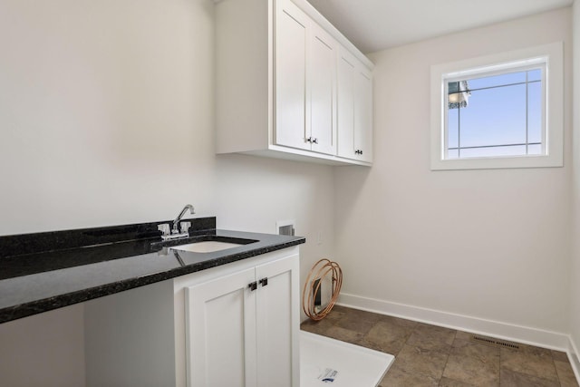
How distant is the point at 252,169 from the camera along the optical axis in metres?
2.28

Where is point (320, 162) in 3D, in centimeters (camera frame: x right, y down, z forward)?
(27, -27, 288)

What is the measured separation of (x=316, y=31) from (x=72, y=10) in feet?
4.66

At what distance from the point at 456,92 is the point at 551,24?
2.52 feet

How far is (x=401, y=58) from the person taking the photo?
10.0 feet

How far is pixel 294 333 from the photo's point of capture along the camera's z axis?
5.32ft

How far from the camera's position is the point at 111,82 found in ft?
4.92

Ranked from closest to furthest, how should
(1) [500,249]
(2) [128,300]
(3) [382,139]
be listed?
(2) [128,300]
(1) [500,249]
(3) [382,139]

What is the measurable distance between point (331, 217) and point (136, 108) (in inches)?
87.9

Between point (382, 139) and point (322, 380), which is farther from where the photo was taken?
point (382, 139)

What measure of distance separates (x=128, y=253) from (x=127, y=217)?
36cm

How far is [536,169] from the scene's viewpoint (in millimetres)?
2527

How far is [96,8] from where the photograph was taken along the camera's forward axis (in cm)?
145

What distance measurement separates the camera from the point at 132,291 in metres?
1.16

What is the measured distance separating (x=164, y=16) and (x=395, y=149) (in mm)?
2228

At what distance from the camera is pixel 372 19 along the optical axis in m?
2.56

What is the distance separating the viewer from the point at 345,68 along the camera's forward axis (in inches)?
104

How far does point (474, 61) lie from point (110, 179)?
2.89 metres

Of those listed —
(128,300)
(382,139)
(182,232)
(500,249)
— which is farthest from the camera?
(382,139)

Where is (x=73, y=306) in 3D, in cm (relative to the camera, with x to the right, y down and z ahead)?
(-90, 47, 135)

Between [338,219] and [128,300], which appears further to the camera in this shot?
[338,219]

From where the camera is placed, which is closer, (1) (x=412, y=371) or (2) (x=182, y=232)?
(2) (x=182, y=232)

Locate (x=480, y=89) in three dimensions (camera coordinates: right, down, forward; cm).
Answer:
(167, -91, 283)
